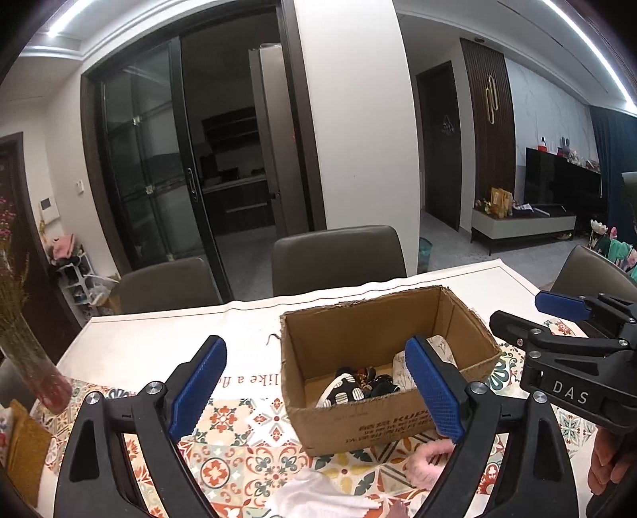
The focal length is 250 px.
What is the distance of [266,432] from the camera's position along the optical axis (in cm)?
30.4

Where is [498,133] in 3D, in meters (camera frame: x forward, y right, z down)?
(1.742, 1.941, -1.457)

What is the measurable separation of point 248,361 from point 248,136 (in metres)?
3.334

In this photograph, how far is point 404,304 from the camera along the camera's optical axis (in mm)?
323

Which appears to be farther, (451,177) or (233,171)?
(233,171)

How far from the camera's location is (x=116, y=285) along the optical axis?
1.380m

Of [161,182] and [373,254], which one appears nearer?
[373,254]

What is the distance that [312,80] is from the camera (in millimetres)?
999

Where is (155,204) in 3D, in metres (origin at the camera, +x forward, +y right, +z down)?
(1.340, -1.067, -0.443)

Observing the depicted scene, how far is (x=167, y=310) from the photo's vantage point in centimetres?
65.0

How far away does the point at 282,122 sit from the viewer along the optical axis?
125.3 centimetres

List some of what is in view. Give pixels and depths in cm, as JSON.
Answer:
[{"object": "patterned mat", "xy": [239, 434], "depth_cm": 29.9}]

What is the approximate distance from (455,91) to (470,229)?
159.8cm

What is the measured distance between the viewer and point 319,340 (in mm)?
336

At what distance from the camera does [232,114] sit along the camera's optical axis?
272.7 centimetres

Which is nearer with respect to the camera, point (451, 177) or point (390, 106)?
point (390, 106)

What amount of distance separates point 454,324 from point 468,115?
264.6 cm

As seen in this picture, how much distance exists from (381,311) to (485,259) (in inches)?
89.84
